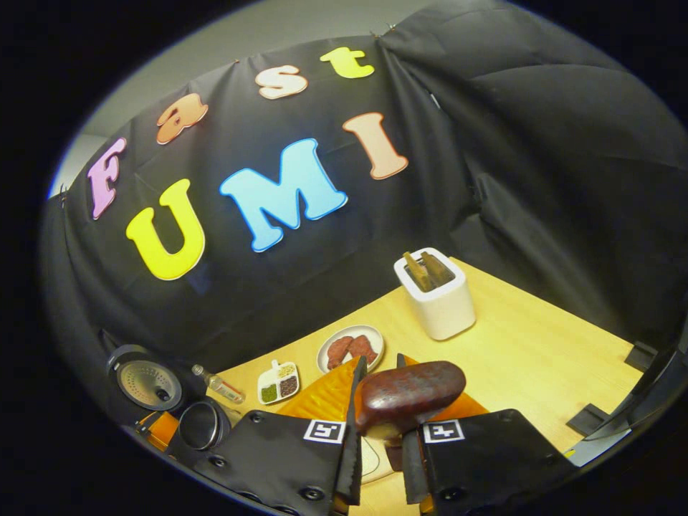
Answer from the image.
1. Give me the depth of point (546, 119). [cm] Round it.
about 36 cm
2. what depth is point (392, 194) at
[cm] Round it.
about 82 cm
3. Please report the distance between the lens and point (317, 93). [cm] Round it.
about 66 cm
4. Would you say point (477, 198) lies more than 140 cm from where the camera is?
no
